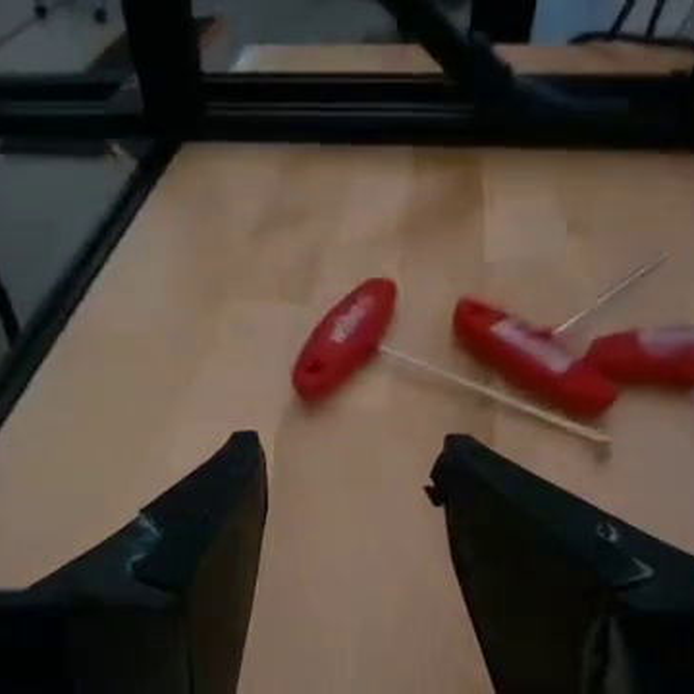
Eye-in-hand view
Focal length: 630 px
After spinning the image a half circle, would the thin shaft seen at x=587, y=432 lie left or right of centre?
left
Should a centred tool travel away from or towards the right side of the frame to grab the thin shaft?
towards
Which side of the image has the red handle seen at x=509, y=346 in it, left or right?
right
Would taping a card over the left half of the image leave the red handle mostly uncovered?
yes
